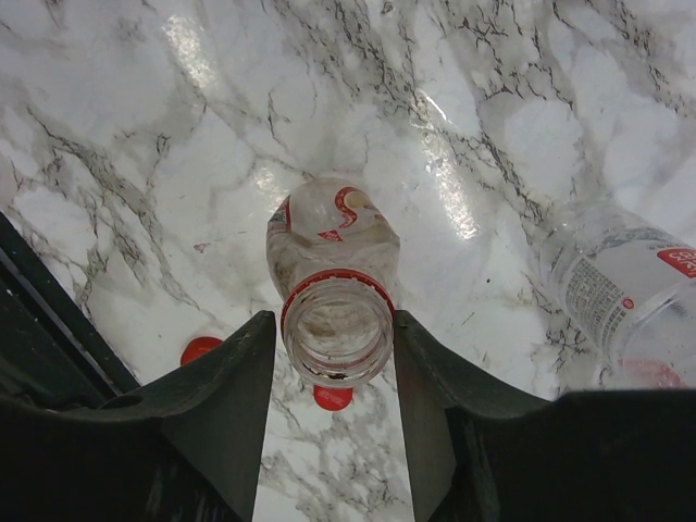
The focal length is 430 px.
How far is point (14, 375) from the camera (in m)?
0.336
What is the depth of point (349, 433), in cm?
35.2
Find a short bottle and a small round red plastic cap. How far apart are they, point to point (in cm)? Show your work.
Short bottle: at (353, 342), depth ≈ 14.9 cm
Small round red plastic cap: at (332, 399), depth ≈ 32.3 cm
Difference in the image plane ≈ 7.7 cm
Depth difference = 32.3 - 14.9 = 17.4 cm
Total distance = √(difference in the image plane² + depth difference²) = √(7.7² + 17.4²) = 19.0 cm
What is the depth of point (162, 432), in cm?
6.1
